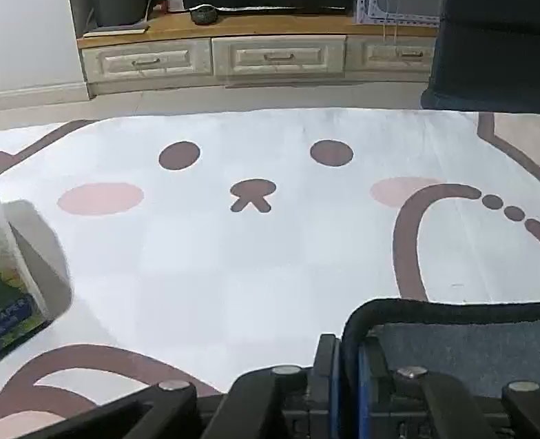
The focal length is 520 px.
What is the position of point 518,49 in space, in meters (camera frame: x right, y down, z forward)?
(0.482, -0.343, 0.893)

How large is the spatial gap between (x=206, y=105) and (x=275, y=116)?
1.512 meters

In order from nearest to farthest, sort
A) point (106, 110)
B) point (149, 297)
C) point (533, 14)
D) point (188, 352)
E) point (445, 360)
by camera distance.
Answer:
point (445, 360) < point (188, 352) < point (149, 297) < point (533, 14) < point (106, 110)

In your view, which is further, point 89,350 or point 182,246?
point 182,246

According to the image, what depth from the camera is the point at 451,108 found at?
939 millimetres

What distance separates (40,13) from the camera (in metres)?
1.634

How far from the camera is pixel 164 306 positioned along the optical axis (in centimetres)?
21.4

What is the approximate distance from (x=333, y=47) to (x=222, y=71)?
0.409 meters

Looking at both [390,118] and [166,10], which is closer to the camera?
[390,118]

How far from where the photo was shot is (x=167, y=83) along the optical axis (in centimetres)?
184.7

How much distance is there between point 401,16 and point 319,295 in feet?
5.590

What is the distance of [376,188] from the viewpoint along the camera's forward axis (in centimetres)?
26.4

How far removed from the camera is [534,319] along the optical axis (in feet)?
0.600

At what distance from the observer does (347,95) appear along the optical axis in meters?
1.784

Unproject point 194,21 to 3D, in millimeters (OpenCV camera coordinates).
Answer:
(-286, -704, 1740)

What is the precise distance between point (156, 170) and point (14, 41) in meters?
1.810

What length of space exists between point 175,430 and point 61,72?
1.984 meters

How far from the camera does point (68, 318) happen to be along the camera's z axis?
0.688 ft

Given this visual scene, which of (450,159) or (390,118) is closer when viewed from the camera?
(450,159)

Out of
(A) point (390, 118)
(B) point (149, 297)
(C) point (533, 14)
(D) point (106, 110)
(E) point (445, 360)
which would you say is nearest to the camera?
(E) point (445, 360)

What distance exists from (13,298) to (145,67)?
1749 mm

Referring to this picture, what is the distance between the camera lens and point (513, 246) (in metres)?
0.230

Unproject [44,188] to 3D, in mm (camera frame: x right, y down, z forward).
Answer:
(-130, -18, 276)
